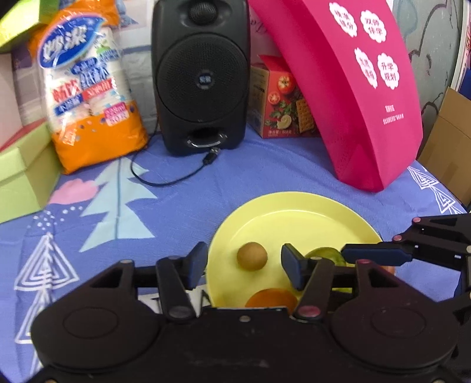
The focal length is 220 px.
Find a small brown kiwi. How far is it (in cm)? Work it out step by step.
Pixel: (252, 255)
Endpoints: (236, 260), (267, 253)
Size in the image = √((267 - 236)² + (260 - 253)²) = 32 px
Physical size ≈ 2.7 cm
Distance = focal length · physical size / size in the image = 220 · 2.7 / 32 = 18.6 cm
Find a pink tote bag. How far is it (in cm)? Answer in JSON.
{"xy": [353, 88], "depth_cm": 22.4}
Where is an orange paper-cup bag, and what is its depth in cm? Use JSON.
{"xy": [88, 88], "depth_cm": 21.5}
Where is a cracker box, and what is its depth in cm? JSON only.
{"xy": [280, 103], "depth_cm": 31.6}
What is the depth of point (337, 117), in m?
0.257
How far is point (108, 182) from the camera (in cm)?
25.0
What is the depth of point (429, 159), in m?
0.780
